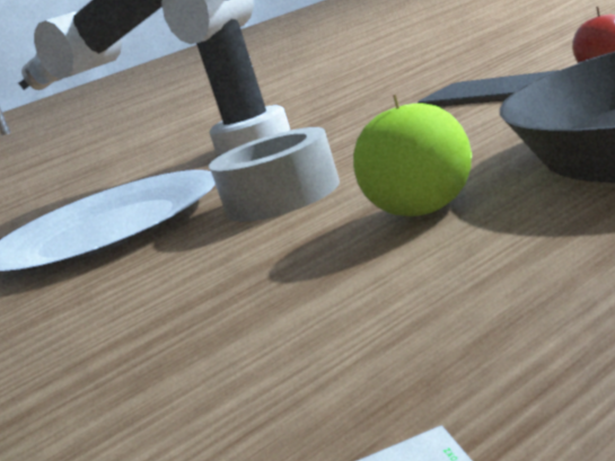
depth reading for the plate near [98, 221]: 82.4 centimeters
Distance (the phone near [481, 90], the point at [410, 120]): 35.6 centimeters
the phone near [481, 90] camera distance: 84.8 centimeters
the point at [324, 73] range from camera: 142.2 centimeters
